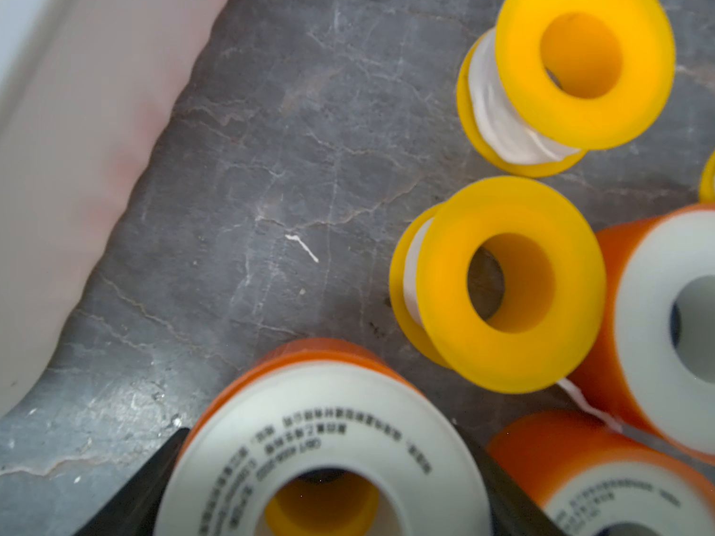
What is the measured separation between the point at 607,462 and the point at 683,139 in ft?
0.40

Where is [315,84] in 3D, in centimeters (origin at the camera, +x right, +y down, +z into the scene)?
(-1.6, -6.5, 11.7)

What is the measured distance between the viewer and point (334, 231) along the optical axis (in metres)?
0.12

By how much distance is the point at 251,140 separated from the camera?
0.367 feet

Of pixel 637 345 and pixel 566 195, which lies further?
pixel 566 195

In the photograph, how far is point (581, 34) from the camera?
114mm

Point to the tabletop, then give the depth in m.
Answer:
[267,175], 0.112 m

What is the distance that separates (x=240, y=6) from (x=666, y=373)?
0.18 m

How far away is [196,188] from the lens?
108mm

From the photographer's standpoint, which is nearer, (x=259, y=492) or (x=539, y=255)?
(x=259, y=492)

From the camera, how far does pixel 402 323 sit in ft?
0.38

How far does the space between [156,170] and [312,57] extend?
0.07m

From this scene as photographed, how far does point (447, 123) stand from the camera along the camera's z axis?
0.409 ft

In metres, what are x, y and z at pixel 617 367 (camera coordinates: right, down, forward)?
(0.074, 0.027, 0.103)

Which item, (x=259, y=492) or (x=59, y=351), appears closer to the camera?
(x=259, y=492)

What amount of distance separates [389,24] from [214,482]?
147 mm

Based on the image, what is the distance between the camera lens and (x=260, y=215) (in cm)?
11.1

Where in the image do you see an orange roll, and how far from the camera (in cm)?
[317, 421], 6.4 cm

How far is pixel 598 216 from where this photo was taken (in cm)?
13.3
